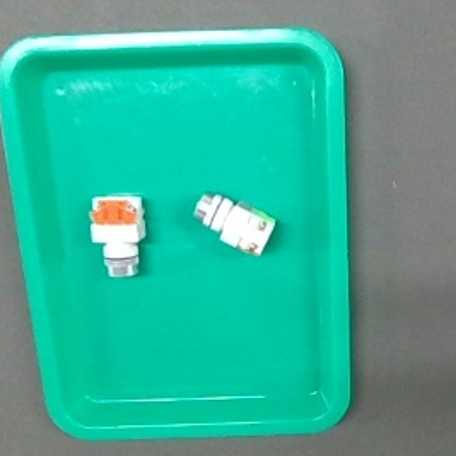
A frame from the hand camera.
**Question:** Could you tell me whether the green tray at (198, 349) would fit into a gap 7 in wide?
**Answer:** No.

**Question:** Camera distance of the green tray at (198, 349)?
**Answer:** 23.2 in.

